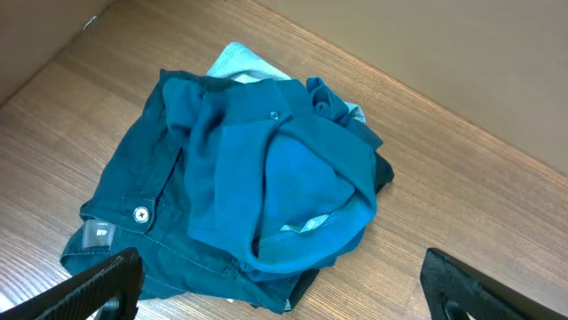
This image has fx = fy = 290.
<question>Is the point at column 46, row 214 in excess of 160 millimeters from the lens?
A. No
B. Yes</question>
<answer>B.</answer>
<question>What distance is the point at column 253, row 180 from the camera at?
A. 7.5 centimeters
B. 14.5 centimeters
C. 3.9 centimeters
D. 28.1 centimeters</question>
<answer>D.</answer>
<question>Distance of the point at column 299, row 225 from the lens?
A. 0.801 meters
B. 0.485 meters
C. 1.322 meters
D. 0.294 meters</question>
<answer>D.</answer>
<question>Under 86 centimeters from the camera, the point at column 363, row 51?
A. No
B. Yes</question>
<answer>B.</answer>
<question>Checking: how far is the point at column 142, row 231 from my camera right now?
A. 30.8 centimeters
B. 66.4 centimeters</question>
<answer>A.</answer>
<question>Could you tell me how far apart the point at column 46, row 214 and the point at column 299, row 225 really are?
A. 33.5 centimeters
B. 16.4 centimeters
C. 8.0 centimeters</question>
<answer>A.</answer>
